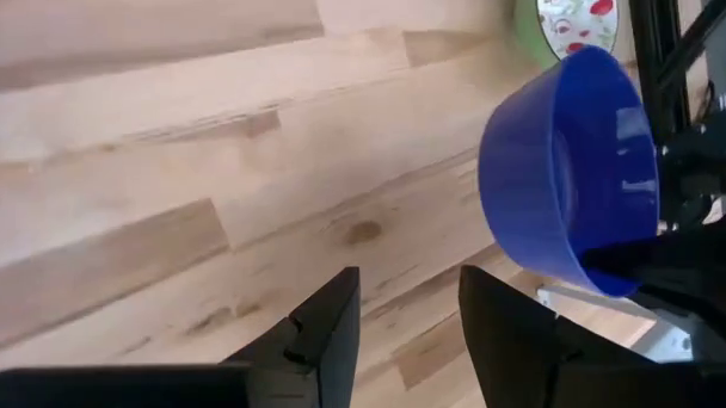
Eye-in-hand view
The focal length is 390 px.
Please state the horizontal and vertical adjustment that aligns the gripper's axis with the fruit-patterned mini bowl near 559,24. Tell me briefly.
It needs 183mm to the right and 104mm up.
Which way is the blue bowl near 567,155 from the hand, and how far along each of the hand's axes? Tell me briefly.
106mm to the right, 7mm up and 140mm forward.
Estimate the camera's range to the fruit-patterned mini bowl near 559,24. Tell me briefly.
The camera is 410mm from the fruit-patterned mini bowl near 559,24.
